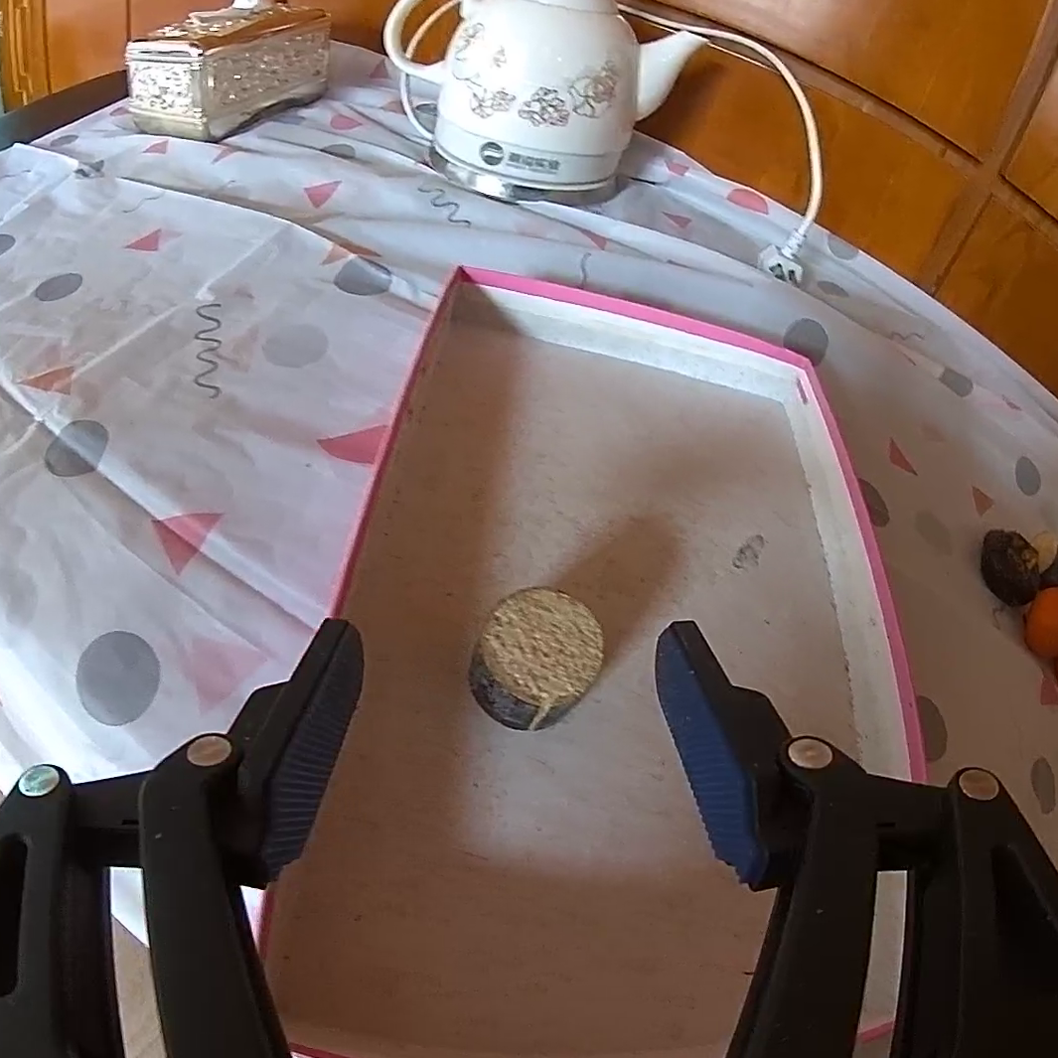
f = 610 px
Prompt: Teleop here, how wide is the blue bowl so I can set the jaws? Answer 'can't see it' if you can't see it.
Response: can't see it

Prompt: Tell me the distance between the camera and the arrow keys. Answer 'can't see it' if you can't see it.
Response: can't see it

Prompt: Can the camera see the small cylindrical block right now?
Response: yes

